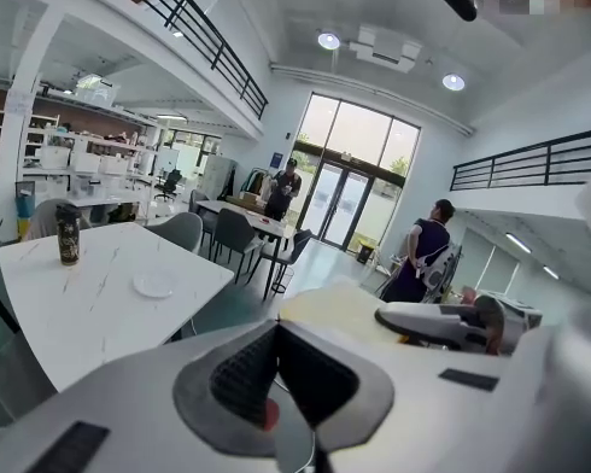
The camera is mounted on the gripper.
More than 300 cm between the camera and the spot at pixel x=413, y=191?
Yep.

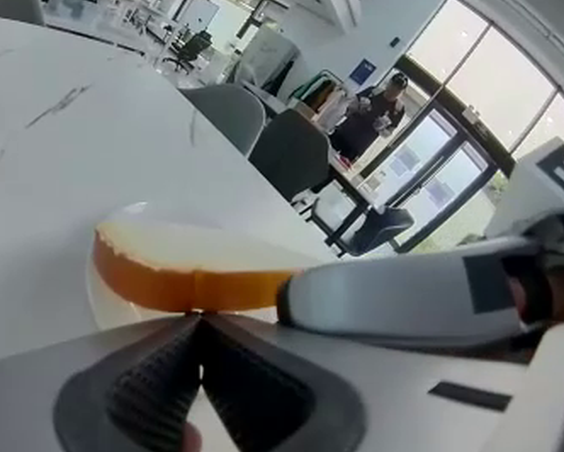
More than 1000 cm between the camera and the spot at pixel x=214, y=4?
Nope.

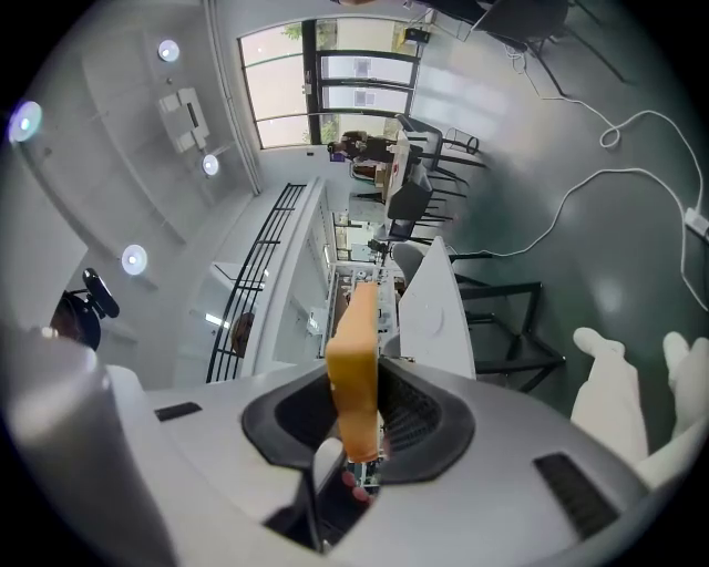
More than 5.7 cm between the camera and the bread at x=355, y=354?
Yep.

